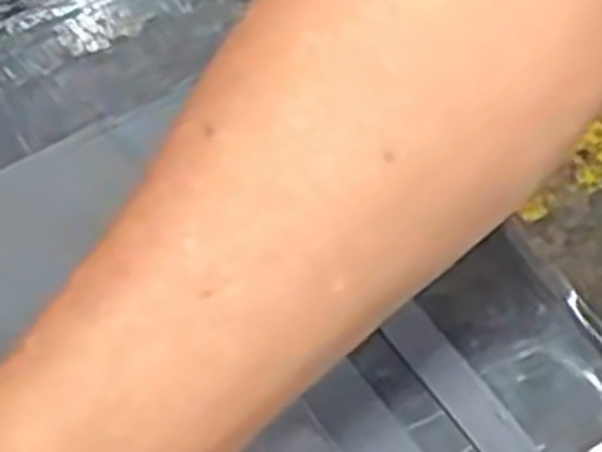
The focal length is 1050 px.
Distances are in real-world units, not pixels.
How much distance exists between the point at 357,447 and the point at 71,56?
0.615ft

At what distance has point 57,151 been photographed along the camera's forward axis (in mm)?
357

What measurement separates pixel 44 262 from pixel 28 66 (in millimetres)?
85

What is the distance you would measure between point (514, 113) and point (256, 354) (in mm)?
80

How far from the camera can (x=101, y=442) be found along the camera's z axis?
0.220 metres

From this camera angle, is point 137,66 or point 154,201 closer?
point 154,201

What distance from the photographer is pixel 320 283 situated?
23.3 centimetres

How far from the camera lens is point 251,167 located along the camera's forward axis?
0.226 m

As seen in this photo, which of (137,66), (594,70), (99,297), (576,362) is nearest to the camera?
(99,297)

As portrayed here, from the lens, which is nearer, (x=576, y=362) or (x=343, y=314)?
(x=343, y=314)

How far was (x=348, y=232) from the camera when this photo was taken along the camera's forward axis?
23.1 centimetres

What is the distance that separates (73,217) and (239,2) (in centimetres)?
11.1

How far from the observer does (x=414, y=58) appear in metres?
0.228

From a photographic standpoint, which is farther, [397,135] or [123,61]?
[123,61]

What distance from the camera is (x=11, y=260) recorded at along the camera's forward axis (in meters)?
0.345

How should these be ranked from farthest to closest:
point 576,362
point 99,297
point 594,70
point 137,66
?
point 137,66, point 576,362, point 594,70, point 99,297

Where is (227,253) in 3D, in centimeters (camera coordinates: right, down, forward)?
(-1.6, 0.6, 22.5)

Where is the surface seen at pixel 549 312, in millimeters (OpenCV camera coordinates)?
(75, 26, 320)

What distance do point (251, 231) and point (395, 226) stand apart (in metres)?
0.033

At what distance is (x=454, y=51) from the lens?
0.754 feet

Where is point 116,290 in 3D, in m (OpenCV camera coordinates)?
(-0.040, 0.014, 0.224)

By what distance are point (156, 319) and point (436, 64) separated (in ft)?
0.269

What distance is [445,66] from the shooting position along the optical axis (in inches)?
9.05
